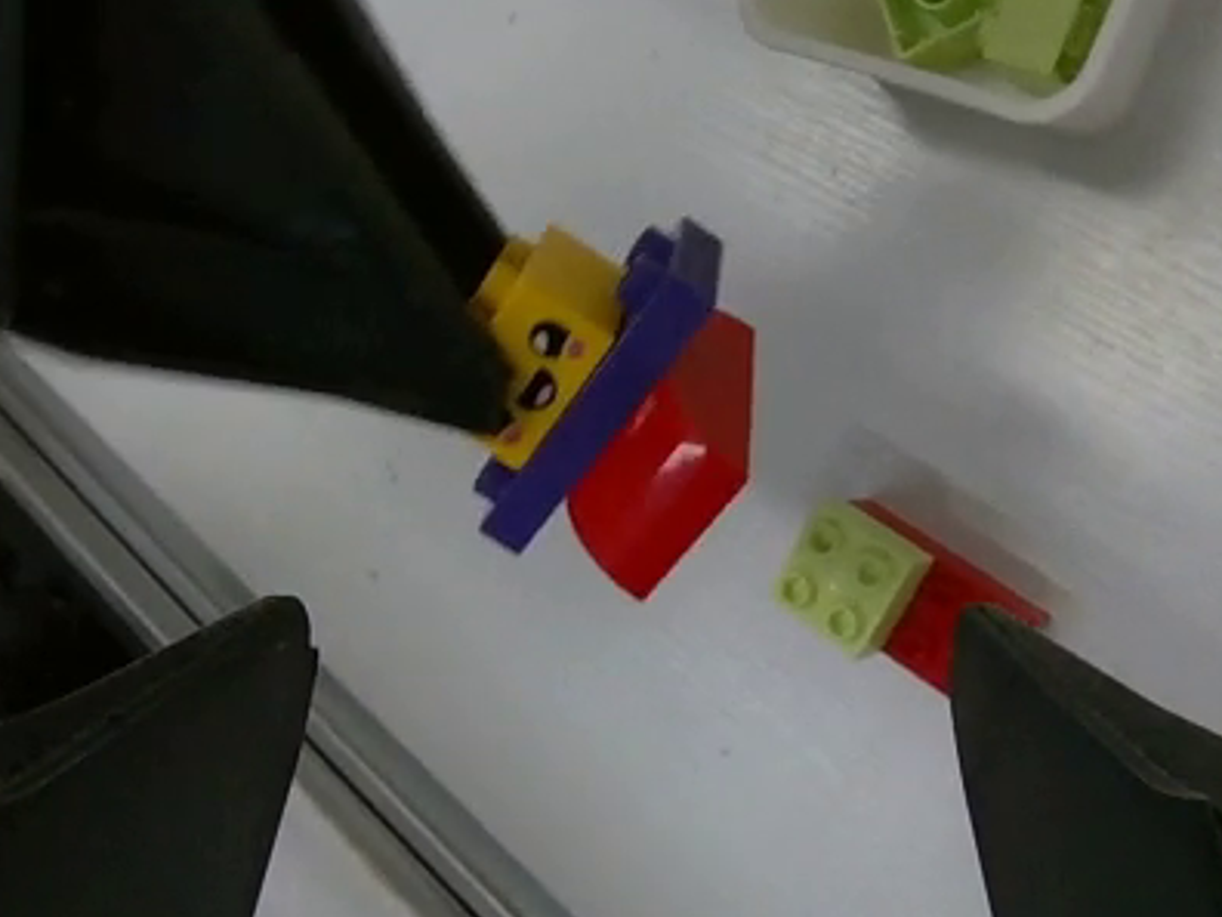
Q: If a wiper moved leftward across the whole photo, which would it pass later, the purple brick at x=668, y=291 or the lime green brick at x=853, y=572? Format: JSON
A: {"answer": "the purple brick"}
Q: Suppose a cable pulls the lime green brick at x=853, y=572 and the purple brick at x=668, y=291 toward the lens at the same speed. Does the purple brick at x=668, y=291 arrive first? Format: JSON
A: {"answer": "yes"}
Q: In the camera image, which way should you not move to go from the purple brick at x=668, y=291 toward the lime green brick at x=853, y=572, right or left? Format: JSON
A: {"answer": "left"}
